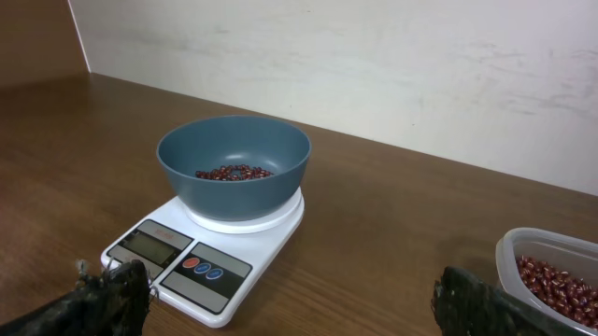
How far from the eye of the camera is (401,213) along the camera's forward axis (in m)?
0.419

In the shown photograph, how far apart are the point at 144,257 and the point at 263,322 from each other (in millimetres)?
134

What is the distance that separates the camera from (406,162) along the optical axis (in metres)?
0.554

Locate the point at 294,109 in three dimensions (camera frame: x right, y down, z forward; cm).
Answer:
(-0.4, -13.0, 68.3)

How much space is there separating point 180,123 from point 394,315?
0.543 meters

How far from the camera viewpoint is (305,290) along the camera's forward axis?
0.979 feet

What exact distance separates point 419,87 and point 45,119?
742 millimetres

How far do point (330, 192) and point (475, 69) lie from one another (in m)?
0.322

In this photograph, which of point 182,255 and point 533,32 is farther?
point 533,32

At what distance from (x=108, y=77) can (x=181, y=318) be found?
90.3 centimetres

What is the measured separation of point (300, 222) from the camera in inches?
15.25

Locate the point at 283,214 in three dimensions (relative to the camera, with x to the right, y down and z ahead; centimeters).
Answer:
(-1.4, 5.2, 34.0)

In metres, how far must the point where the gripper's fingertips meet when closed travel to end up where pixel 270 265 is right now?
0.240

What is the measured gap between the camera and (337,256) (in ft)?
1.121

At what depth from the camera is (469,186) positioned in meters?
0.496

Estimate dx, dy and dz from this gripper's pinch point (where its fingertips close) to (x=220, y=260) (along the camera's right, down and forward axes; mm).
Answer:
(-73, 56, 201)

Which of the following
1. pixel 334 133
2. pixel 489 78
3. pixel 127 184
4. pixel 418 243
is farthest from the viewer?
pixel 334 133

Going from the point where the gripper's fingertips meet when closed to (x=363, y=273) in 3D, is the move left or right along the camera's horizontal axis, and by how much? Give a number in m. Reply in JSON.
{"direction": "right", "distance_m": 0.072}

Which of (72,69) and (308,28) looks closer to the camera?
(308,28)

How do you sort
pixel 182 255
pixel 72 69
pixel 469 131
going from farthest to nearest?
pixel 72 69, pixel 469 131, pixel 182 255

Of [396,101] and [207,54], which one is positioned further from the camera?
[207,54]

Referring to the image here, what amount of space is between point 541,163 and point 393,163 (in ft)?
0.807

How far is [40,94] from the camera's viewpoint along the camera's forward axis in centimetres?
73.6

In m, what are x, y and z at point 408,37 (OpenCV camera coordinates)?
(0.196, -0.226, 0.525)

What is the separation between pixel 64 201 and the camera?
391 millimetres

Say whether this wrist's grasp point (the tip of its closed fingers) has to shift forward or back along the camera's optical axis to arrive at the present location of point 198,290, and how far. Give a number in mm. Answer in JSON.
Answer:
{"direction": "forward", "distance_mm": 175}

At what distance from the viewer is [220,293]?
26.8 cm
